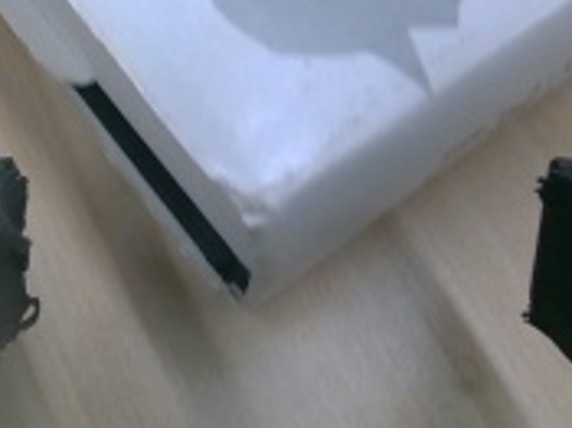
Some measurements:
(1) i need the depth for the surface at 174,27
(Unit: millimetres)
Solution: 86 millimetres
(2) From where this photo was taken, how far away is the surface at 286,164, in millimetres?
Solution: 95 millimetres
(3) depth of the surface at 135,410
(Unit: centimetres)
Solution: 11.2 centimetres
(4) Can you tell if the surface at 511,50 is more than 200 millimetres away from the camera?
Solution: No
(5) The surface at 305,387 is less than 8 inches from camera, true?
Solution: Yes
